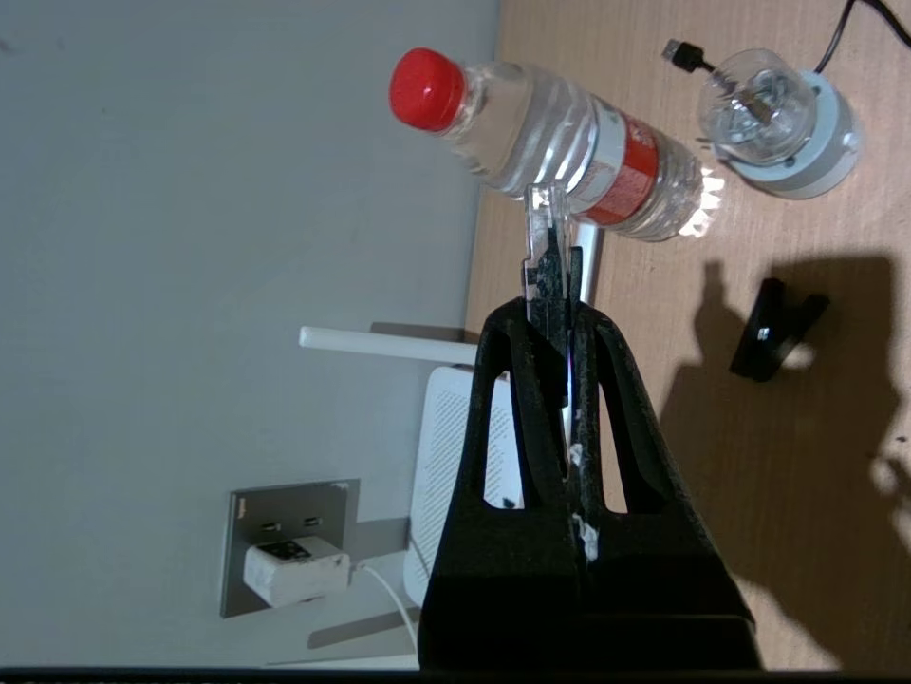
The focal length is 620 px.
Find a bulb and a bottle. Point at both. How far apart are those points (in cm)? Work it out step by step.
Bulb: at (757, 98), depth: about 30.4 cm
Bottle: at (529, 129), depth: about 30.1 cm
Offset across the image: about 11.5 cm
Depth offset = 30.4 - 30.1 = 0.3 cm
Total distance = sqrt(offset across the image^2 + depth offset^2) = sqrt(11.5^2 + 0.3^2) = 11.5 cm
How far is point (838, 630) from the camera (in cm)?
33.5
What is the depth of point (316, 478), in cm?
50.9
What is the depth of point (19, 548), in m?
0.380
